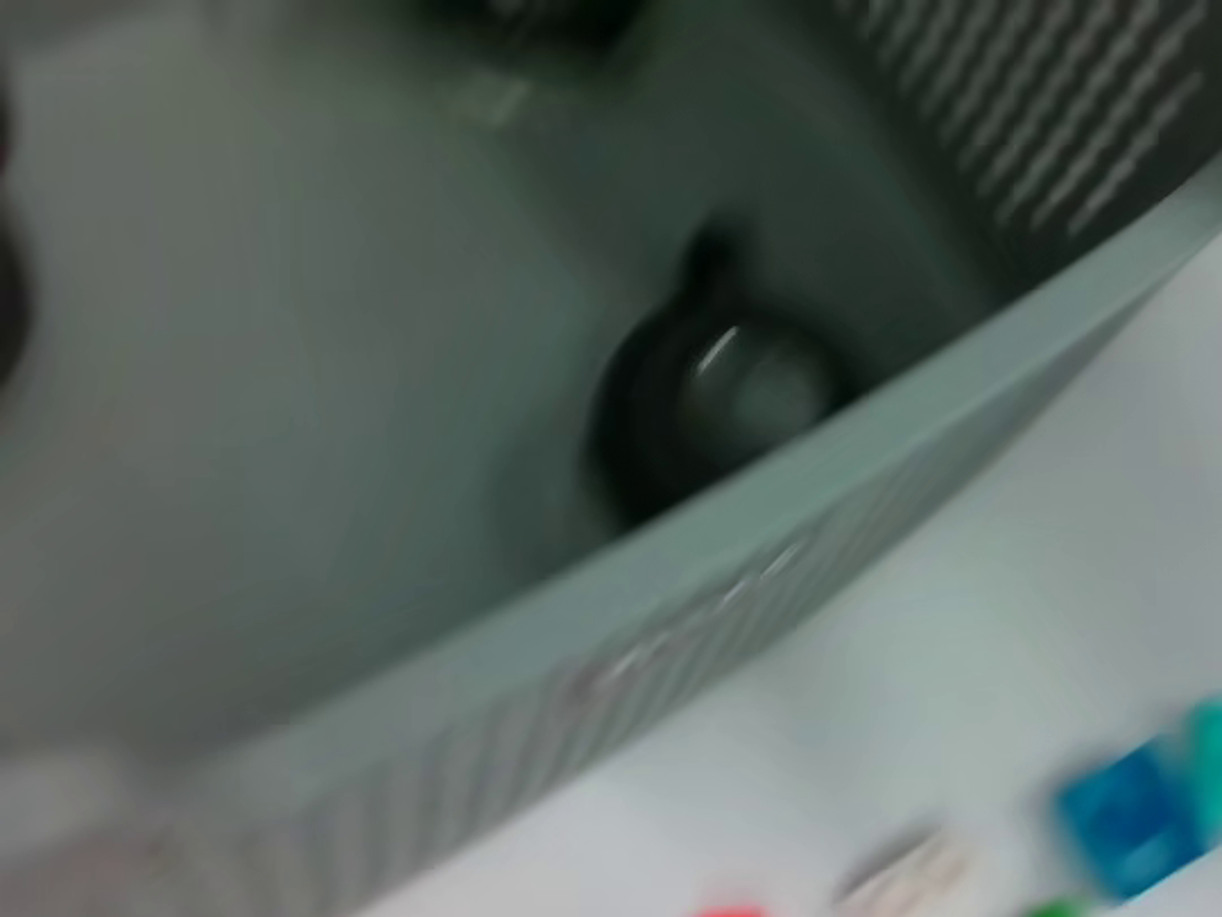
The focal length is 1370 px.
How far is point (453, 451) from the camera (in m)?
0.364
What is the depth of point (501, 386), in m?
0.374
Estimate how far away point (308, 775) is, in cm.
17.3
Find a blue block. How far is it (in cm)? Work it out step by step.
Location: (1128, 816)
Opposite edges: (1103, 769), (1167, 875)
Size in the image = √((1167 − 1103)² + (875 − 769)²) = 124 px
True size ≈ 3.1 cm
Depth = focal length × true size / size in the image = 1370 × 3.1 / 124 = 34.2 cm
